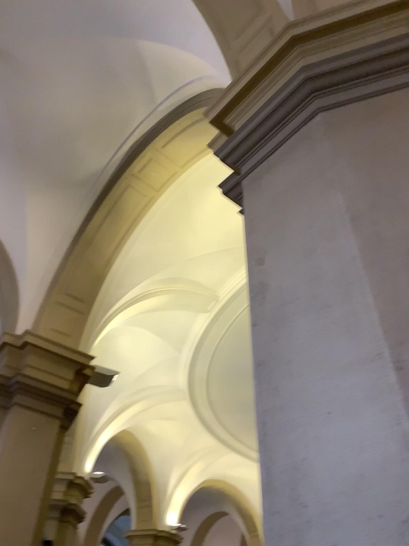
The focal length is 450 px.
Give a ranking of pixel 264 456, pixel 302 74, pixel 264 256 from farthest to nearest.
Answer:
pixel 302 74, pixel 264 256, pixel 264 456

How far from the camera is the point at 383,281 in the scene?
1.52m

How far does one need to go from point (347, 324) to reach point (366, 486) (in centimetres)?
51

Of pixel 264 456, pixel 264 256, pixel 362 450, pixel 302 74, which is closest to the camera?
pixel 362 450

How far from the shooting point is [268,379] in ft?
5.63

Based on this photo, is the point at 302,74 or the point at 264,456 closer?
the point at 264,456

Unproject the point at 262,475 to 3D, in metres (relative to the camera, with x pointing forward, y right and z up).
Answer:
(1.52, 0.19, -0.68)

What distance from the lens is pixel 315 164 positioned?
212 centimetres

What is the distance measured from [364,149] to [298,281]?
0.68 meters

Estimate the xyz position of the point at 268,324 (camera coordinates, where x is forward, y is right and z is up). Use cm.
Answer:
(186, 26, -21)

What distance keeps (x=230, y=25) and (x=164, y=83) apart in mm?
1447

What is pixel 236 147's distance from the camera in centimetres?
272

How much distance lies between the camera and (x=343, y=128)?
216 centimetres

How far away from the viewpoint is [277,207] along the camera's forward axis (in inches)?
87.0

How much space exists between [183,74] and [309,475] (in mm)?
3964

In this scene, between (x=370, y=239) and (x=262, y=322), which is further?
(x=262, y=322)

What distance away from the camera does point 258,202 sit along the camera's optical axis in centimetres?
239

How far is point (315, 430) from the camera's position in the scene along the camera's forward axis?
56.4 inches

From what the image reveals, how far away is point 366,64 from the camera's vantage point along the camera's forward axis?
7.59 ft

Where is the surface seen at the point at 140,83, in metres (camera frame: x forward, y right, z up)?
(4.86, -0.69, 2.02)

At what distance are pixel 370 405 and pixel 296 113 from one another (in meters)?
1.66

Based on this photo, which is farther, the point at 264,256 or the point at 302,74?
the point at 302,74

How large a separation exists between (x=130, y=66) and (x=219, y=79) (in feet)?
4.02
